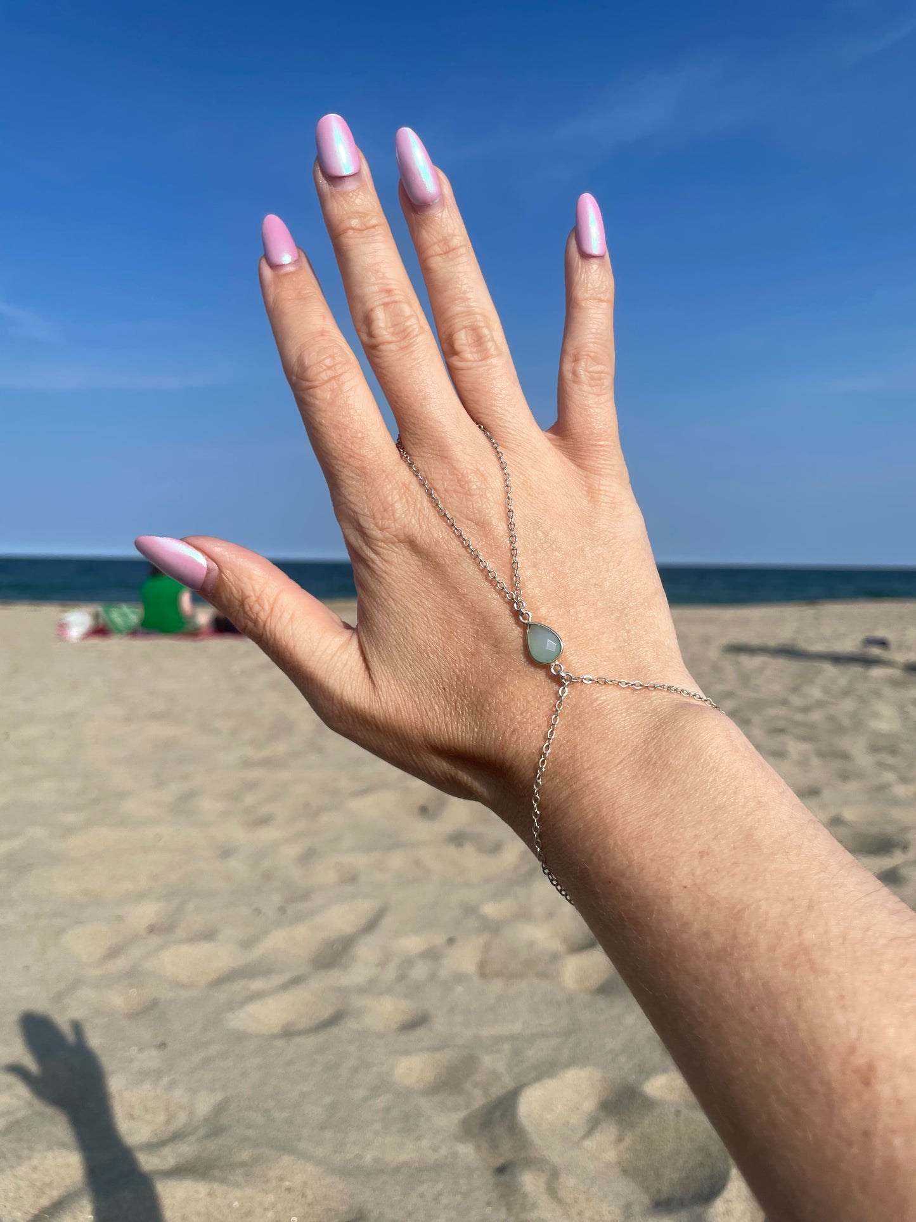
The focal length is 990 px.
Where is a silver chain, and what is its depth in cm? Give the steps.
Pixel: (525, 619)
Opposite edges: (478, 424), (573, 904)
Apparent size = sqrt((573 - 478)^2 + (904 - 424)^2) = 489 px
Actual size ≈ 13.0 cm
Depth = focal length * actual size / apparent size = 990 * 13.0 / 489 = 26.3 cm
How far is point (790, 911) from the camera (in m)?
0.179
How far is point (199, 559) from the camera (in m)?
0.303
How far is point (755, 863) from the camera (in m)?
0.187
